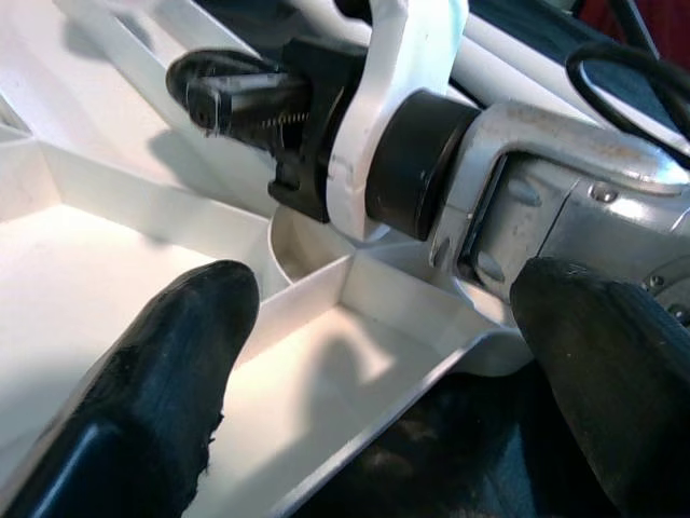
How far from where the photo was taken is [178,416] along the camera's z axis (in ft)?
0.212

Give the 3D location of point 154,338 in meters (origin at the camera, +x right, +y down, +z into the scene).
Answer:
(-0.029, 0.012, 0.066)

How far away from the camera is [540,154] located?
11.6 cm

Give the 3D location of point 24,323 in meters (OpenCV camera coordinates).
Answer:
(-0.116, 0.023, 0.156)

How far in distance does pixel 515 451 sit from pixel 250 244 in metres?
0.140

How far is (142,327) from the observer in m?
0.068

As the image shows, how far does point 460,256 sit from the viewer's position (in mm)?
138

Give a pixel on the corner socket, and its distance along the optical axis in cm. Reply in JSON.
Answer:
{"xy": [307, 243], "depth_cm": 20.3}

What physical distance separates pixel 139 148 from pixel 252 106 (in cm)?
13.0

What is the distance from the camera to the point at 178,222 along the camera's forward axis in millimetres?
193

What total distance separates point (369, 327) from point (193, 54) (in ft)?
0.420

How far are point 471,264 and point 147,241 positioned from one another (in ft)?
0.461

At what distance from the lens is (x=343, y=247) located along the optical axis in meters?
0.189

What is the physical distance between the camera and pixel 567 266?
0.091 meters

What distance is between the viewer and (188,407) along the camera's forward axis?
0.222 ft

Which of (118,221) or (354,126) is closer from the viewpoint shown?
(354,126)

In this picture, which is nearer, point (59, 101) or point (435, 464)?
point (435, 464)
